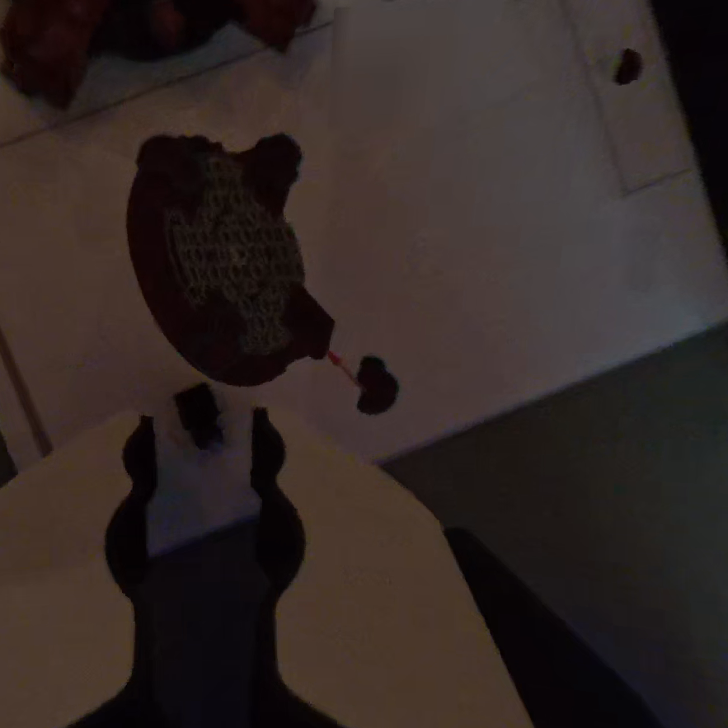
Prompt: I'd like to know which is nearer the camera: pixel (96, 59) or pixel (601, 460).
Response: pixel (96, 59)

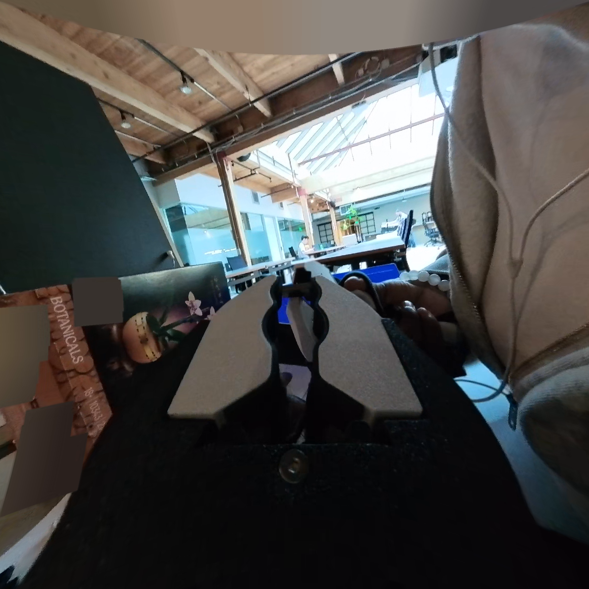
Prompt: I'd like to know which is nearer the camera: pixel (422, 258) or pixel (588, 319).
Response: pixel (588, 319)

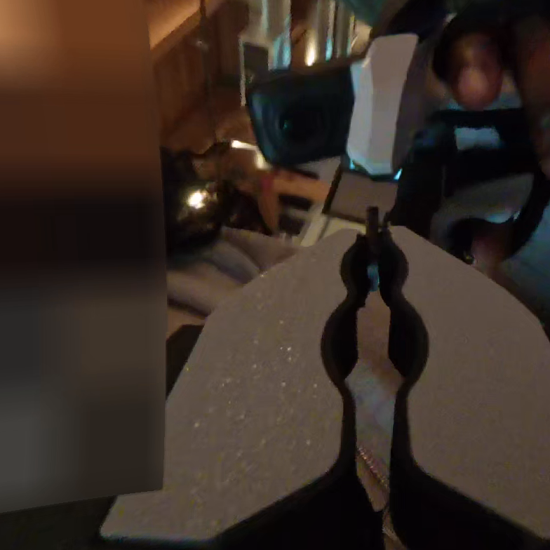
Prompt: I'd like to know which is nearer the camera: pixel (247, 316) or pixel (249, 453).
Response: pixel (249, 453)

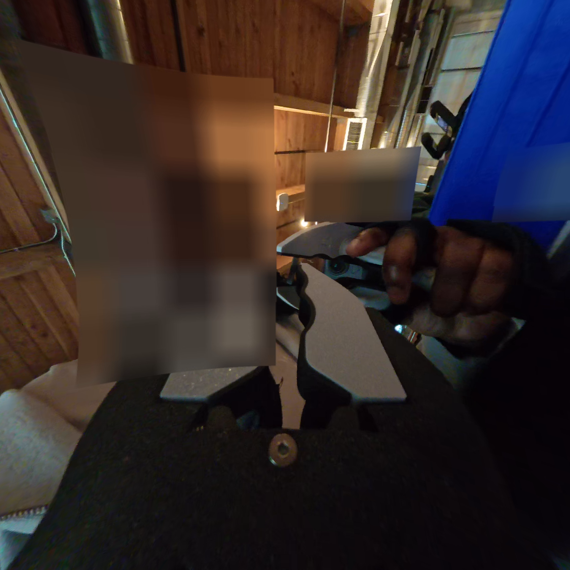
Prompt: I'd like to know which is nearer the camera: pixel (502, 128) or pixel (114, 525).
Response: pixel (114, 525)

